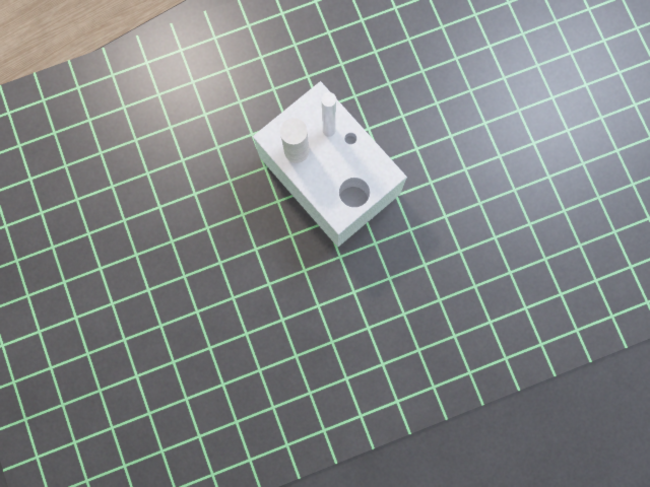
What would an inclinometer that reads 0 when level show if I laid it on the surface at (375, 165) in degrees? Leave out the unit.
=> 0
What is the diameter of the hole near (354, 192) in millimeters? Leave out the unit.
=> 24
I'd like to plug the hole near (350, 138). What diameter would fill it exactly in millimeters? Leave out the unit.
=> 10
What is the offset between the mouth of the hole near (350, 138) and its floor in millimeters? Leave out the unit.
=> 10
